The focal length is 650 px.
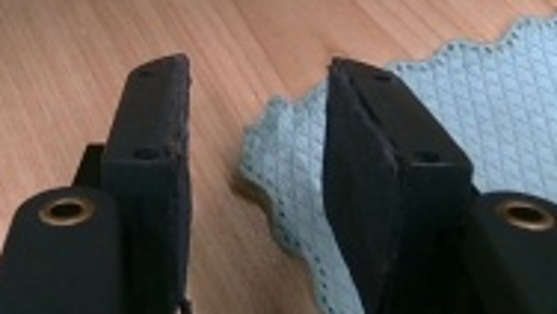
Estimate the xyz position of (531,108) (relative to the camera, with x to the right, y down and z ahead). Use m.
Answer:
(0.048, -0.010, 0.129)

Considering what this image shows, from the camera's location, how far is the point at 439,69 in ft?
0.44

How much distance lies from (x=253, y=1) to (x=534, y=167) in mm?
65

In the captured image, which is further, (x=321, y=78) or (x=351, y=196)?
(x=321, y=78)

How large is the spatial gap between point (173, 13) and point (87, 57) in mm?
21

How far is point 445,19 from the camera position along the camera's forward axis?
0.456 ft

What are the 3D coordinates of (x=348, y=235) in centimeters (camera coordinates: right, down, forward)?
(0.9, 1.0, 9.0)

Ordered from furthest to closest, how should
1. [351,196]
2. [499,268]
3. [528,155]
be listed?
1. [528,155]
2. [351,196]
3. [499,268]

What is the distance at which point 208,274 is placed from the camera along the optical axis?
11.2 cm

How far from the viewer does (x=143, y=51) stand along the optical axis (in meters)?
0.13

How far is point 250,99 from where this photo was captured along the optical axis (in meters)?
0.13

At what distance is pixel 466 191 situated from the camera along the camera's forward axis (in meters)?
0.07

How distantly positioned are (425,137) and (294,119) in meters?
0.05

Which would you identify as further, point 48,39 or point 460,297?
point 48,39

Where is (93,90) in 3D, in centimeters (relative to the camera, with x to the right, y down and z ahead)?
(-3.8, -1.4, 12.9)

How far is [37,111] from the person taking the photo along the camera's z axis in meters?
0.13

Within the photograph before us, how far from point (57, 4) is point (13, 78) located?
0.069 ft

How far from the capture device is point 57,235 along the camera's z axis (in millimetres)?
64

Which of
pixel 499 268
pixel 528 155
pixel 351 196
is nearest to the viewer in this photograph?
pixel 499 268

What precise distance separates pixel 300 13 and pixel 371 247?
0.07m

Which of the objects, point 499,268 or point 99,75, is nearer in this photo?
point 499,268

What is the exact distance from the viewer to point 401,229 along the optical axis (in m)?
0.08

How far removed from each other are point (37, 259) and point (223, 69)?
0.08m
